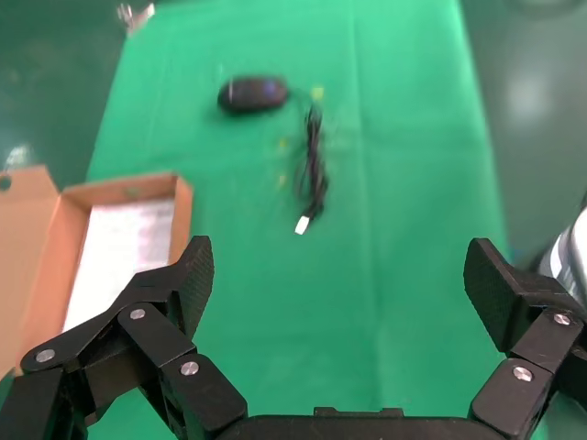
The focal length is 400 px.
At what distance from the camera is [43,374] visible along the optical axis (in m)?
0.09

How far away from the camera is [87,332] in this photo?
0.339 feet

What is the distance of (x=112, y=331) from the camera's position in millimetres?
108

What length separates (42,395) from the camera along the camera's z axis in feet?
0.27

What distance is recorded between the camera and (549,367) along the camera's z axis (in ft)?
0.27

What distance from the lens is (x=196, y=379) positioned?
0.08 m

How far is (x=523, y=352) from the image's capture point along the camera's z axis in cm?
8.7

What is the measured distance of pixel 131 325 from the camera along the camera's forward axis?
0.334 ft
